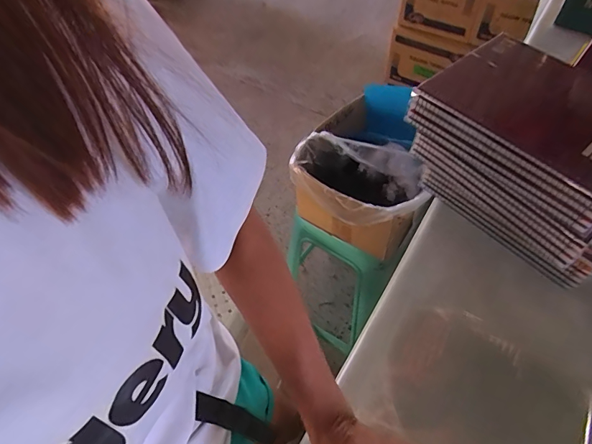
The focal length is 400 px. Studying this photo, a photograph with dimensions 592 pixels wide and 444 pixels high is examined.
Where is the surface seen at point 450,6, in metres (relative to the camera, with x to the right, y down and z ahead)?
(0.545, -0.759, 1.370)

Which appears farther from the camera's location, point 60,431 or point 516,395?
point 516,395

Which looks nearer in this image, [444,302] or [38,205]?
[38,205]

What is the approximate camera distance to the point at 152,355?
233mm

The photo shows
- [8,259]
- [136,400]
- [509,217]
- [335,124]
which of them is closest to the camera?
[8,259]

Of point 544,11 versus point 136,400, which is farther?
point 544,11

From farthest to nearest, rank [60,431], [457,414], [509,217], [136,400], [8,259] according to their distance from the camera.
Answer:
1. [509,217]
2. [457,414]
3. [136,400]
4. [60,431]
5. [8,259]

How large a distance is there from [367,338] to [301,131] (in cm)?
151.6

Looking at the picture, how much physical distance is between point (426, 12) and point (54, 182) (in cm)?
158.4

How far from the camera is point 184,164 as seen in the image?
19.2cm

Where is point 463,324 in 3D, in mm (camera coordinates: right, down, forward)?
(203, 123, 469)

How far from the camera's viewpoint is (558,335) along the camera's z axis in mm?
454

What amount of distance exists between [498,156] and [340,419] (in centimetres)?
32.6

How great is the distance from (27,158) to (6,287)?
0.055m

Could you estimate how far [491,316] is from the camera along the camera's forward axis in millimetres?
475

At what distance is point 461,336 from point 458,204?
193 mm

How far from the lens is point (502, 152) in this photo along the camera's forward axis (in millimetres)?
431

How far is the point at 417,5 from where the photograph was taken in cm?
143.1

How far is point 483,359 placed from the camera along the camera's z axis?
1.462ft

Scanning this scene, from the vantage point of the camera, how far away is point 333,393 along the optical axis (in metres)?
0.379

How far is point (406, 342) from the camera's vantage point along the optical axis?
469 millimetres

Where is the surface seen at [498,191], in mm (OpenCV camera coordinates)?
(246, -37, 467)

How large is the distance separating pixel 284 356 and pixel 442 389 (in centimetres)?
19.2
